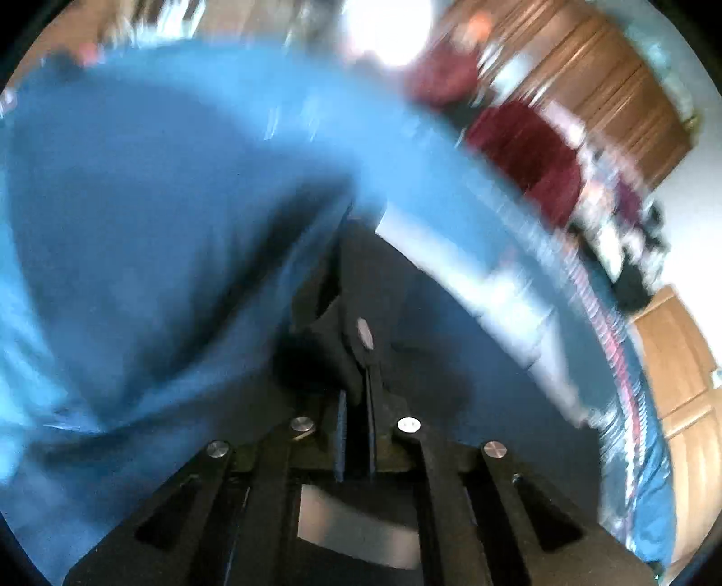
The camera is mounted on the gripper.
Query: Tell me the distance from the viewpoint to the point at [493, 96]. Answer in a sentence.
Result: The point at [493, 96] has a depth from the camera of 1280 millimeters.
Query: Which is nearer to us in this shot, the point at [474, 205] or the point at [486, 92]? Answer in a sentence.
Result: The point at [474, 205] and the point at [486, 92] differ in depth, and the closer of them is the point at [474, 205].
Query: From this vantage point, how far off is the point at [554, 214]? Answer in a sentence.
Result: The point at [554, 214] sits 1089 millimeters from the camera.
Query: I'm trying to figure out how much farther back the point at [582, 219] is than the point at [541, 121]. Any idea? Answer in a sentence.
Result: The front-to-back separation from the point at [541, 121] back to the point at [582, 219] is 204 millimeters.
